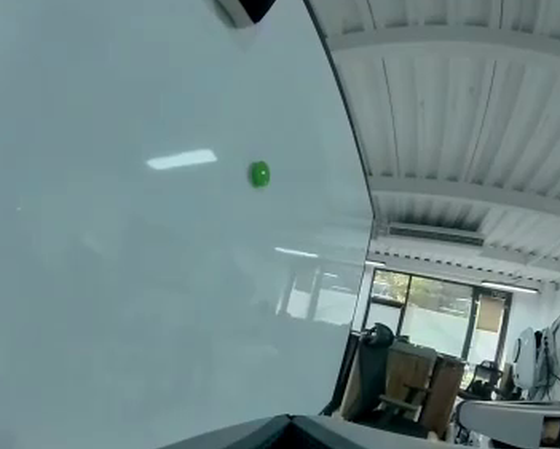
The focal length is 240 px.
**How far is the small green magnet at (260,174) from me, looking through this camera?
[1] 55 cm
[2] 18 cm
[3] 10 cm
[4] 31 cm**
4

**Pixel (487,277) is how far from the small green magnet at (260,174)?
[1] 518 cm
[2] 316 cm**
1

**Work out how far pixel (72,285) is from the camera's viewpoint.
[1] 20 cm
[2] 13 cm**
2

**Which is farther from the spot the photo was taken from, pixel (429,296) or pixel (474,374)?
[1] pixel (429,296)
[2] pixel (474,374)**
1

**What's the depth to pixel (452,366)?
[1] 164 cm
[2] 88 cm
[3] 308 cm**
1

